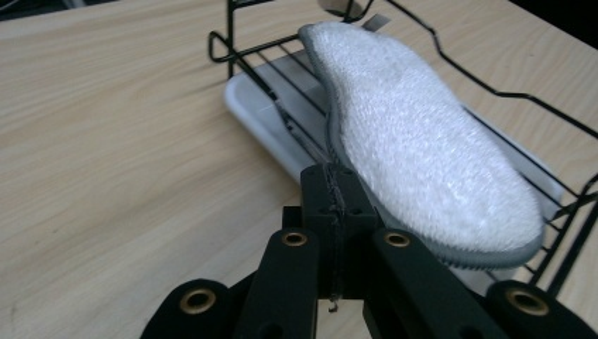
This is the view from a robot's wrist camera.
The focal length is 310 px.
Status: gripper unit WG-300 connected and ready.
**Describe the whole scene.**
A black gripper reaches in from the bottom of the view toward a black wire rack on a light wood-grain surface. A fuzzy white pad with grey edging lies on the rack, and a pale tray sits beneath it.

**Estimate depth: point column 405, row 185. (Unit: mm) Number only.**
116

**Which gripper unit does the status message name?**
The status message names gripper unit WG-300.

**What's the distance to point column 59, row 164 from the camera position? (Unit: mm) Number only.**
162

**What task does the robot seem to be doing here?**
The gripper seems to be picking up a scrubbing pad from a wire rack or placing it there.

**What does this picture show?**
It shows a black gripper at a white, grey-edged scrubbing pad on a black wire rack with a pale tray under it.

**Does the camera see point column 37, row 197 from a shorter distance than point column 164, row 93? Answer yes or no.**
yes

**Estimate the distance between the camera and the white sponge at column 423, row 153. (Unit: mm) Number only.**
127

